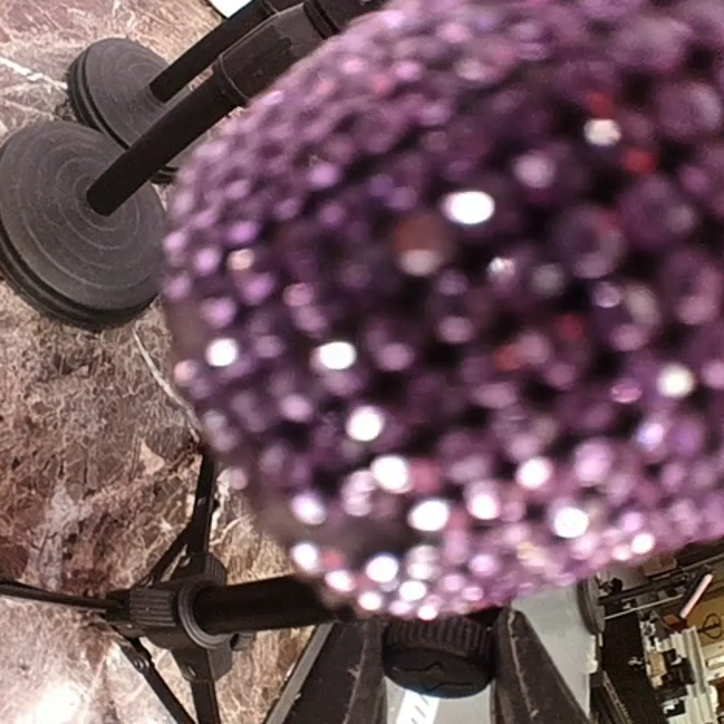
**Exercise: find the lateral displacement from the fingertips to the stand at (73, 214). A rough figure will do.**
Left: 16 centimetres.

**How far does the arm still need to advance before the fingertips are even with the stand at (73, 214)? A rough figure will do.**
Approximately 14 centimetres.

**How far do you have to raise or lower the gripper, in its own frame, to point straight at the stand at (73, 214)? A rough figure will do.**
Up: 7 centimetres.

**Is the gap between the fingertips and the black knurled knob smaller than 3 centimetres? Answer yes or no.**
Yes.

